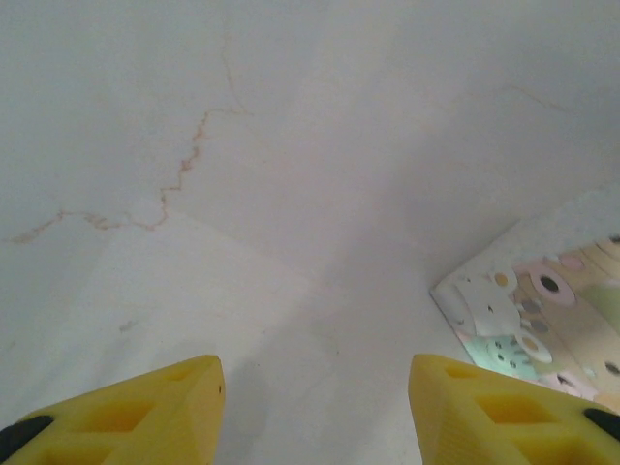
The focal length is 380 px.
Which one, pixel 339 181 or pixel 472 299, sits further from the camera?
pixel 339 181

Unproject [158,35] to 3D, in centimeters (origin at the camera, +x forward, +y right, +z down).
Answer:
(25.0, -10.1, -13.0)

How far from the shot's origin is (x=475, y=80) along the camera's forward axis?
329 millimetres

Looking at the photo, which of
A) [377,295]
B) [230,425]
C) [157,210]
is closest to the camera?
[230,425]

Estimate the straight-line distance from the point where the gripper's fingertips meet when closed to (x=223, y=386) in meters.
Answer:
0.024

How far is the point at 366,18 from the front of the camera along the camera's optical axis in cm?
31.2

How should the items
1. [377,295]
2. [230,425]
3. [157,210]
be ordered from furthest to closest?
[377,295] → [157,210] → [230,425]

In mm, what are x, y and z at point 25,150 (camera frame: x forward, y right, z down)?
(203, -154, -44)

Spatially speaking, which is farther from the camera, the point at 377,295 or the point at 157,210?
the point at 377,295

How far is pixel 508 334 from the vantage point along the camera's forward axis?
0.658 ft

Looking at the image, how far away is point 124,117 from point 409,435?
0.822ft

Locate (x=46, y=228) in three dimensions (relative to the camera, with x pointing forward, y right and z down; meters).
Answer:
(0.195, -0.137, -0.002)

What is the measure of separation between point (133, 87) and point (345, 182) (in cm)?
14.6

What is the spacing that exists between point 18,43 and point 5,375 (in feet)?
0.606

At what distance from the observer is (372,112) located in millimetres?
284

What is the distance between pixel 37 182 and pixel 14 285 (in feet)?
0.180

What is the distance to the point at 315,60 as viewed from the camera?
0.928ft

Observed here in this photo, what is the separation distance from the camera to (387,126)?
11.19 inches

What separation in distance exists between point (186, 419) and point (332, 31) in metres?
0.300

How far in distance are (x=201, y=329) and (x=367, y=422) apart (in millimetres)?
106

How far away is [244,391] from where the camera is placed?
200mm

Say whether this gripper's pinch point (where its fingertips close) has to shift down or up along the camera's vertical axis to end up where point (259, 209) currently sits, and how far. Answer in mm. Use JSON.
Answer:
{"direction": "up", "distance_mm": 48}

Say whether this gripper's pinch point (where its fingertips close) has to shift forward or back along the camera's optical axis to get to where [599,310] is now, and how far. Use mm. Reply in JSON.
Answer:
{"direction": "forward", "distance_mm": 54}

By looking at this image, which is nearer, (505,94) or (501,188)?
(501,188)

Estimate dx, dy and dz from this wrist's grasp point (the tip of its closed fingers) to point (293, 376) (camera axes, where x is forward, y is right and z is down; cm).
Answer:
(11.6, -1.1, 4.5)

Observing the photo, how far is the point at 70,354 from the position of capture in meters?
0.182

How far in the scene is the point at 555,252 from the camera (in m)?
0.164
